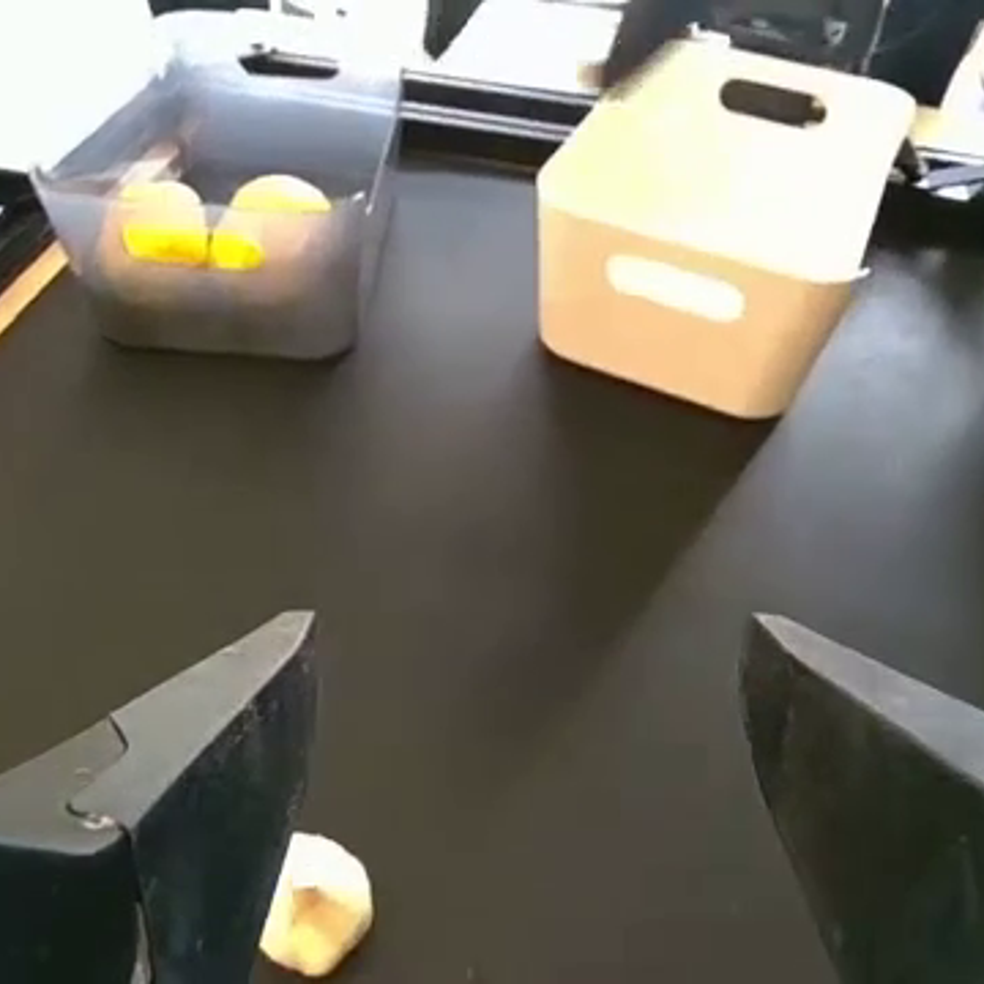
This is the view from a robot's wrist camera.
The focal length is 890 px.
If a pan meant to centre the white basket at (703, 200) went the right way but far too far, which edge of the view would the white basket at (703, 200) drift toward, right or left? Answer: left
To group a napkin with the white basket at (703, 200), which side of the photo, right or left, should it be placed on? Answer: right
